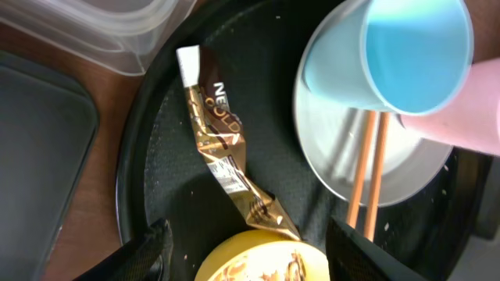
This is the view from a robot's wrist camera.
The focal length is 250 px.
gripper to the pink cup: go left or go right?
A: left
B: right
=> B
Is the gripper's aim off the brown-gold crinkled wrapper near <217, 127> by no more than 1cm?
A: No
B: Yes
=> A
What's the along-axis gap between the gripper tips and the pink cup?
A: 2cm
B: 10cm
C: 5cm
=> B
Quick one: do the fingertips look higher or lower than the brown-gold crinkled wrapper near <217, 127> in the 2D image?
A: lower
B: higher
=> A
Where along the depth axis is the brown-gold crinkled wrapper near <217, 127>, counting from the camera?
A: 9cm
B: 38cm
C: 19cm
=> C
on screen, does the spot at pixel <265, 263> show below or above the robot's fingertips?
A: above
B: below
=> B
